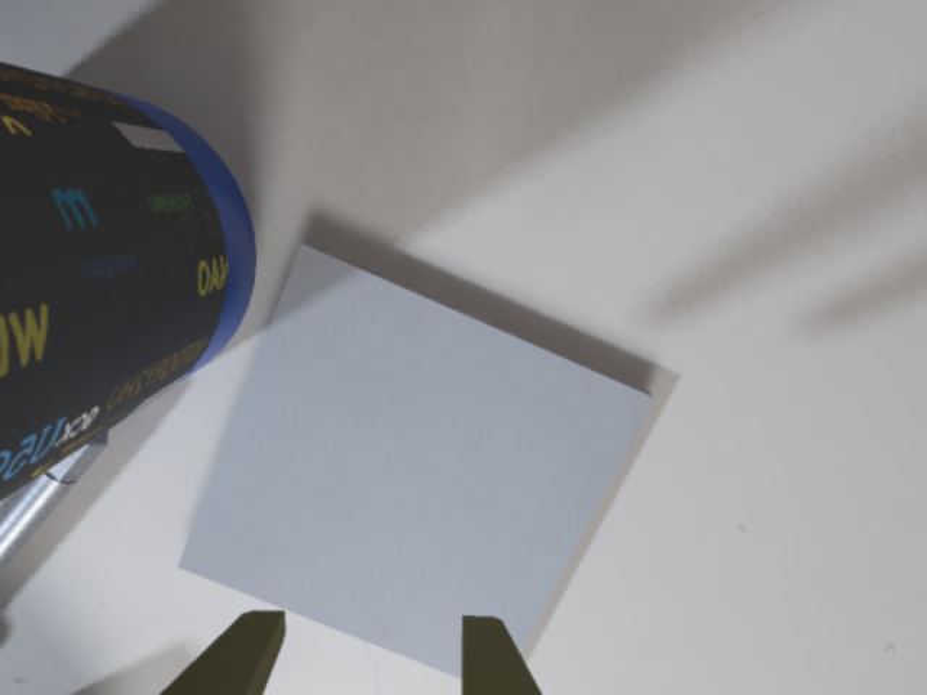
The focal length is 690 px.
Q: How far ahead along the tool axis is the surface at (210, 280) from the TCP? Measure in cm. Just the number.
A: 2.1
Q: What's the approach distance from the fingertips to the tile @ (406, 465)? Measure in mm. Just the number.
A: 39
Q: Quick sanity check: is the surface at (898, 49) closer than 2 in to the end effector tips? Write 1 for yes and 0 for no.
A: 0
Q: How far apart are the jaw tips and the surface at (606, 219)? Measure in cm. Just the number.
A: 7.6
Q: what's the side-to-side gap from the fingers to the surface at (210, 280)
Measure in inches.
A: 1.0 to the left
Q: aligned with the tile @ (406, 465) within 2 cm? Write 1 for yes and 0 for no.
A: 1
